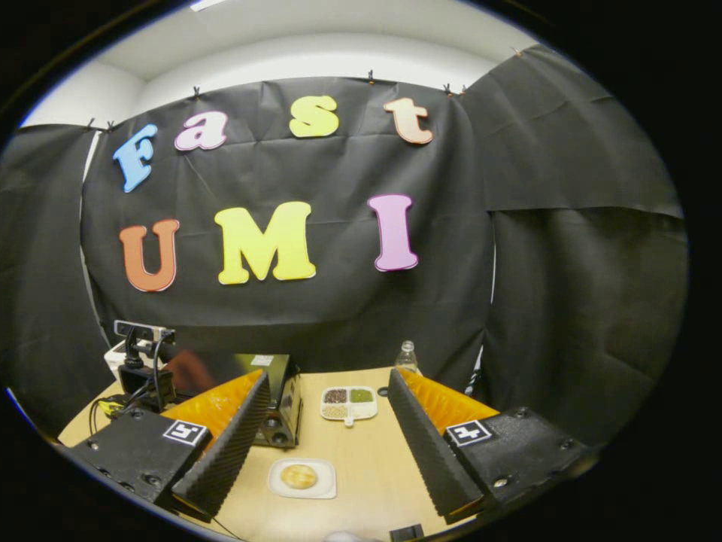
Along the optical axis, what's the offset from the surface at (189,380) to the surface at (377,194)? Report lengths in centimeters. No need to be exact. Just about 47 centimetres.
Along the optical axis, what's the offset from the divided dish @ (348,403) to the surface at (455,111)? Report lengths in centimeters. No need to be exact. Just about 31 centimetres.
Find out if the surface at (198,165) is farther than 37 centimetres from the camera Yes
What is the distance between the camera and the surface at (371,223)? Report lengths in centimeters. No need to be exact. Close to 85 centimetres.
